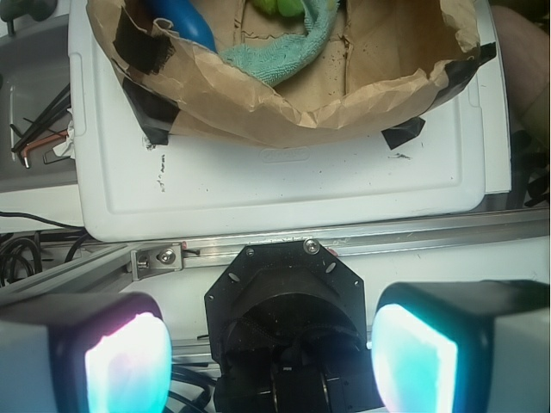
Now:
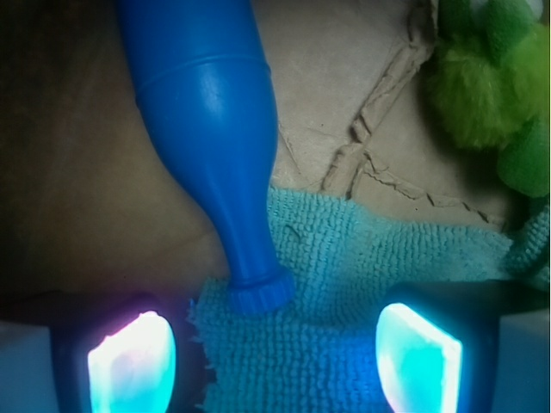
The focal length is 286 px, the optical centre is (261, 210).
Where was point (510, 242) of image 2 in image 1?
[304, 36]
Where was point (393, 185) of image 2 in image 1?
[257, 37]
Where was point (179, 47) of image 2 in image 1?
[179, 19]
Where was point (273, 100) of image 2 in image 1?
[206, 23]
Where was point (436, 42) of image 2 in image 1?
out of view
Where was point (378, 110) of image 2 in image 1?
[240, 16]
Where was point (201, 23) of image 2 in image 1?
[181, 11]
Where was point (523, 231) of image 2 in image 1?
[307, 30]
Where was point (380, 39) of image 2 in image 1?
out of view
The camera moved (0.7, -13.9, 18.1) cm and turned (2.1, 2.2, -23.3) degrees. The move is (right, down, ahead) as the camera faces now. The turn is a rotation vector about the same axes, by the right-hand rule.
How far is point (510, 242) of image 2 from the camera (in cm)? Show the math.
Same point in image 1: (304, 36)
Lens distortion: too large to triangulate
Depth ≈ 8.9 cm
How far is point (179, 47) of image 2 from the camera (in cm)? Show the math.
Same point in image 1: (179, 19)
Lens distortion: too large to triangulate
Depth ≈ 6.0 cm
